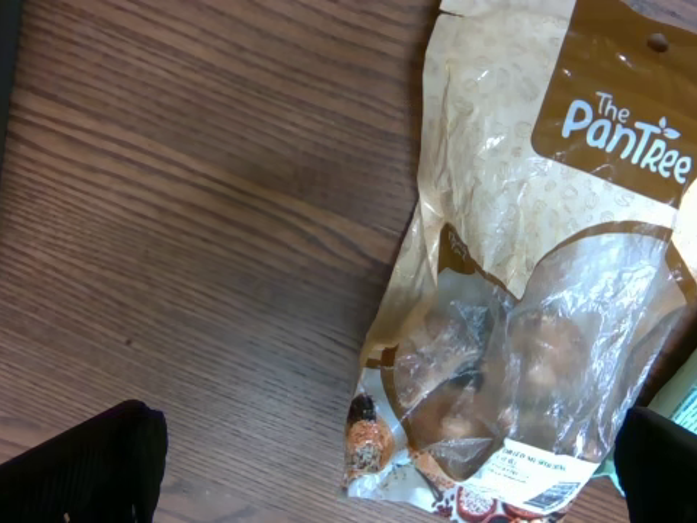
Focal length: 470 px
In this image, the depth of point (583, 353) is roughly 175 mm.
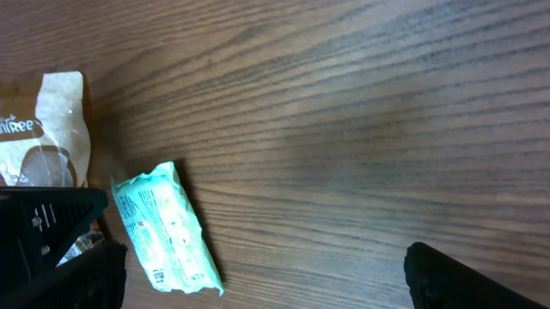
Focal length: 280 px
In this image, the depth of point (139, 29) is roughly 233 mm.
